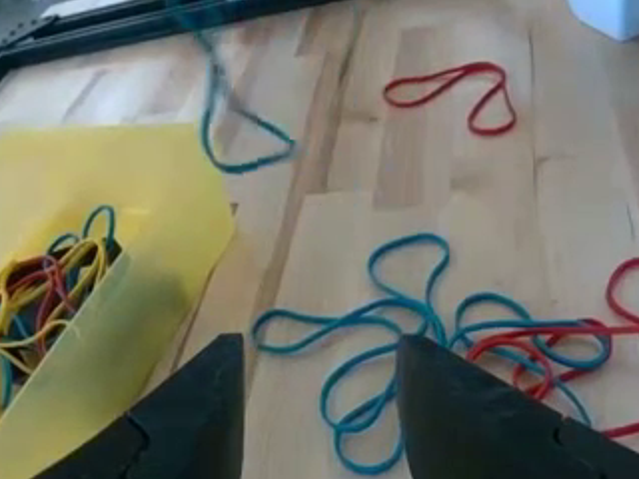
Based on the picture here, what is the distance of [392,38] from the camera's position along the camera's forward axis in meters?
0.518

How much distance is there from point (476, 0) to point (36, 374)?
43.9 centimetres

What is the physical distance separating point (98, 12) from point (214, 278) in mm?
478

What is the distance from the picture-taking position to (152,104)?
548 mm

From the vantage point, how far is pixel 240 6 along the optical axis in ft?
2.026

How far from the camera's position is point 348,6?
1.914 ft

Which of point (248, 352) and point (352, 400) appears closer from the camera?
point (352, 400)

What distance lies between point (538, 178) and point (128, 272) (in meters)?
0.221

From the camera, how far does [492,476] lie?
0.072m

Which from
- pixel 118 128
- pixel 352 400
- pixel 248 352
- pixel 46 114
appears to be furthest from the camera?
pixel 46 114

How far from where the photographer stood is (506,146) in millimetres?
386

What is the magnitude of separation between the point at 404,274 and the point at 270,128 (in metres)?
0.184

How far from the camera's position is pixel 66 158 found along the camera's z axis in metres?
0.426

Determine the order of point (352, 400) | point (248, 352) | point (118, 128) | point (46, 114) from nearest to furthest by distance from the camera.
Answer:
point (352, 400), point (248, 352), point (118, 128), point (46, 114)

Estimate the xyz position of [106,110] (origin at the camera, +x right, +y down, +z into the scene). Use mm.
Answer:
(-190, -115, 563)

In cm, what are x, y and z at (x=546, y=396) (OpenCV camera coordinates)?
(8.9, 6.2, 26.4)

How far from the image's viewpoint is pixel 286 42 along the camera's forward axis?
22.26 inches

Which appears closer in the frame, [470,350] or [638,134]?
[470,350]

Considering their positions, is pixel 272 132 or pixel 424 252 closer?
pixel 424 252

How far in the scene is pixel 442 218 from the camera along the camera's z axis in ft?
1.164

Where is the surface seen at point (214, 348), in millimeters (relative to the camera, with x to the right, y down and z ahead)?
(-16, 17, 99)

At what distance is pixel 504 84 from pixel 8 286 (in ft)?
1.099

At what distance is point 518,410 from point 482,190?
0.296 metres
